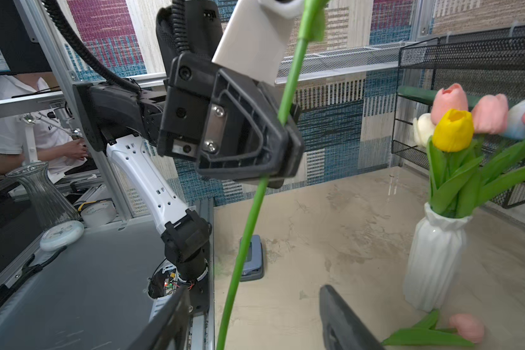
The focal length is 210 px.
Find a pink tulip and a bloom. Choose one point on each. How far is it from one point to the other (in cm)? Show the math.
Pink tulip: pixel (449, 99), depth ≈ 24.4 cm
Bloom: pixel (490, 112), depth ≈ 24.3 cm
Offset in the image plane ≈ 4.8 cm
Depth offset = 24.4 - 24.3 = 0.1 cm
Distance = sqrt(offset in the image plane^2 + depth offset^2) = sqrt(4.8^2 + 0.1^2) = 4.8 cm
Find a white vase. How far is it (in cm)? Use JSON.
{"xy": [439, 239], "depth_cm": 31.2}
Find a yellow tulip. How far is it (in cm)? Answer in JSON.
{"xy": [452, 138], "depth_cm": 23.6}
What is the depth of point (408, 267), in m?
0.374
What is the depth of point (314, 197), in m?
0.714
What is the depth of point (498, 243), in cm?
47.0
